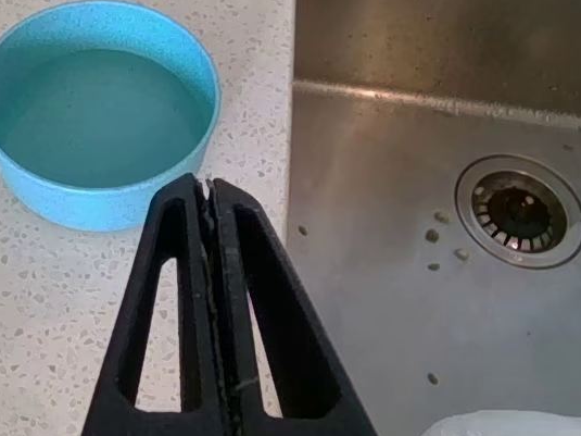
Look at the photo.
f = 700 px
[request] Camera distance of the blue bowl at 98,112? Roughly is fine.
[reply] The blue bowl at 98,112 has a depth from the camera of 354 millimetres.
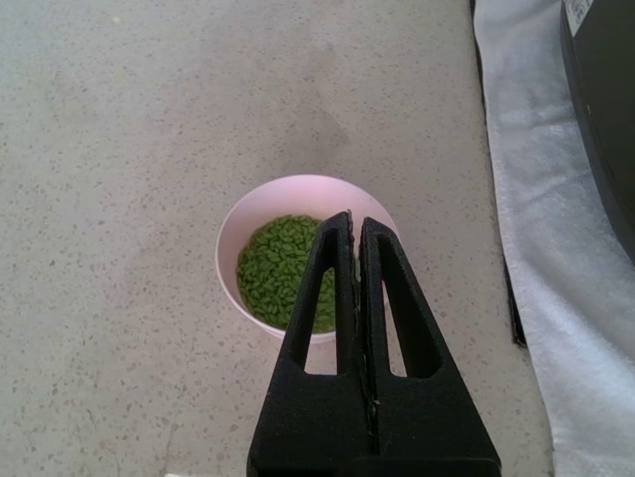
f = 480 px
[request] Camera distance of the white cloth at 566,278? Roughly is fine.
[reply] The white cloth at 566,278 has a depth from the camera of 336 millimetres.
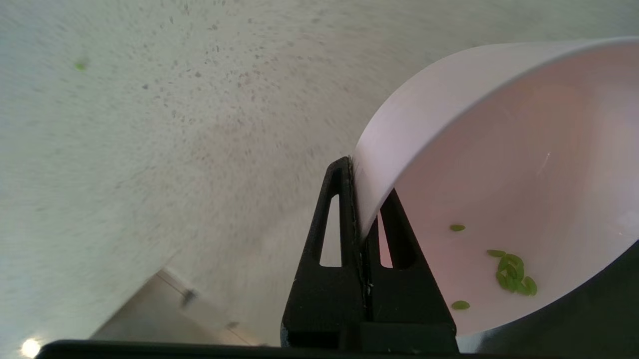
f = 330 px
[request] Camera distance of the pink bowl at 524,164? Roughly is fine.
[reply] The pink bowl at 524,164 has a depth from the camera of 150 millimetres.
